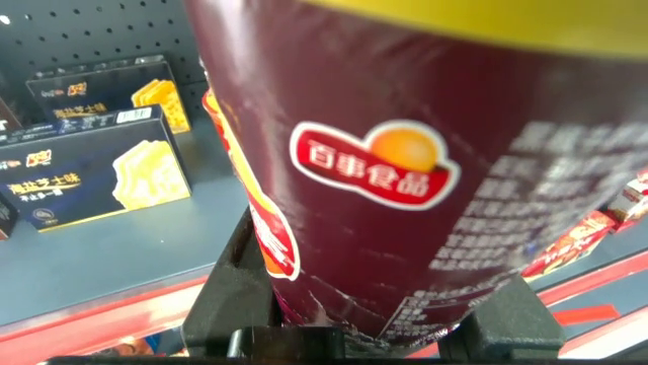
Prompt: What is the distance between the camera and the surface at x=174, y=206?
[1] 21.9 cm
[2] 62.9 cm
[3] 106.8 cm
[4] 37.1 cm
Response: 4

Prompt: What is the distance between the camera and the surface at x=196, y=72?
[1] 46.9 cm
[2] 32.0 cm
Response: 1

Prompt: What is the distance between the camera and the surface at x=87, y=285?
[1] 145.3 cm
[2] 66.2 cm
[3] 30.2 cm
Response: 3

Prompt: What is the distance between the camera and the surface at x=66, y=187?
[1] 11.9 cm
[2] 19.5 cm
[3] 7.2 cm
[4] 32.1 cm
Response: 4

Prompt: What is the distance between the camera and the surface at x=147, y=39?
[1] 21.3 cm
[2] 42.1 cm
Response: 2

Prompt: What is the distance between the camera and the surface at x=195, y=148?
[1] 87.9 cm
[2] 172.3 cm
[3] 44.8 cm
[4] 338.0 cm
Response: 3

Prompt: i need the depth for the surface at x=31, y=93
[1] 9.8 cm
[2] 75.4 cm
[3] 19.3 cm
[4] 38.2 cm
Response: 4

